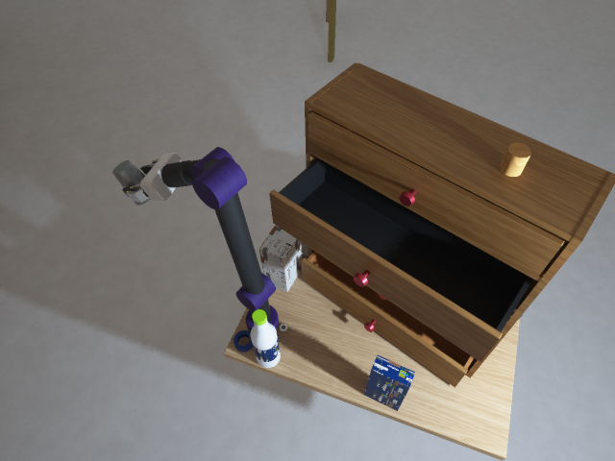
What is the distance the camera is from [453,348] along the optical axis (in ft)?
3.695

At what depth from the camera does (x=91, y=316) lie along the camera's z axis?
225.9cm

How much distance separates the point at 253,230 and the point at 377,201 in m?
1.700

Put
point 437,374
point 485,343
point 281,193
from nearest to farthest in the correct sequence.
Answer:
point 485,343
point 281,193
point 437,374

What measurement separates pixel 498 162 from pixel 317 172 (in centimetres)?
37.5

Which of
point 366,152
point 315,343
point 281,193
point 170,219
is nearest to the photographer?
point 366,152

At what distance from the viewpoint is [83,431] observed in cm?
192.8

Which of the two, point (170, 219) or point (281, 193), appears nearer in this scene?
point (281, 193)

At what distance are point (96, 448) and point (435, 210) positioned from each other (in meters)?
1.845

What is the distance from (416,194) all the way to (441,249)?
175 mm

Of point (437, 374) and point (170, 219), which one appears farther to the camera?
point (170, 219)

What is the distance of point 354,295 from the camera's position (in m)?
1.113

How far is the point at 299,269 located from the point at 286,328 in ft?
0.591

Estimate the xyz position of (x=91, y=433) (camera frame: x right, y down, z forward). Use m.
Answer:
(-0.932, 0.878, 1.923)

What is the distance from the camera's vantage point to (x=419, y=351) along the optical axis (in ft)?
3.512

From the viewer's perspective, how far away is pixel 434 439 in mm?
1887

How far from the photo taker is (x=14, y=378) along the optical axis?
6.798ft

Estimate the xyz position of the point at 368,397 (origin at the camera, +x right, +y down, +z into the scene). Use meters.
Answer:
(0.147, 0.401, 1.070)

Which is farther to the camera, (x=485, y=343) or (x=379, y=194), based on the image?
(x=379, y=194)

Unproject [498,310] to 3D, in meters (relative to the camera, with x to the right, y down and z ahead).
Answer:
(0.349, 0.147, 0.815)

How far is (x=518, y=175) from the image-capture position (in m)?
0.711

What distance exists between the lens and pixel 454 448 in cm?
186.5

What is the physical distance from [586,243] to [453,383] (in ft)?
6.188
